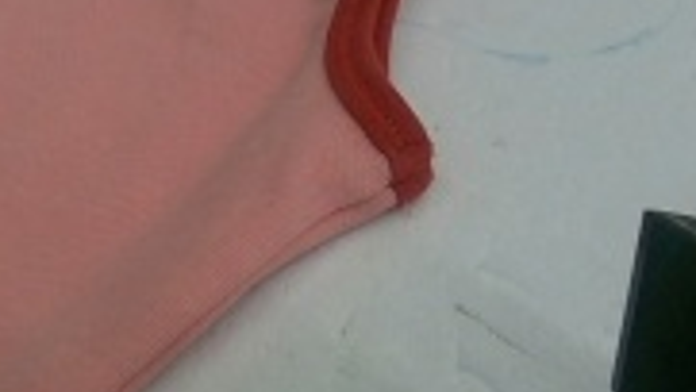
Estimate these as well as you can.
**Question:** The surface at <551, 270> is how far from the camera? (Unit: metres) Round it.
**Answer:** 0.15 metres.

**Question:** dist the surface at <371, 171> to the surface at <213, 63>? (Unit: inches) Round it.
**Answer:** Approximately 2 inches.

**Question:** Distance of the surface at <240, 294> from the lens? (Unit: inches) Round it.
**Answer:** I'd say 6 inches.

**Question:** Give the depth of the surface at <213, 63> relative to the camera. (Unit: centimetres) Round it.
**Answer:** That's 19 centimetres.

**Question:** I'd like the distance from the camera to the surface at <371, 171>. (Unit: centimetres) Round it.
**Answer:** Roughly 16 centimetres from the viewpoint.

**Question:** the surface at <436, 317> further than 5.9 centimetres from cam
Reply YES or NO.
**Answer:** YES

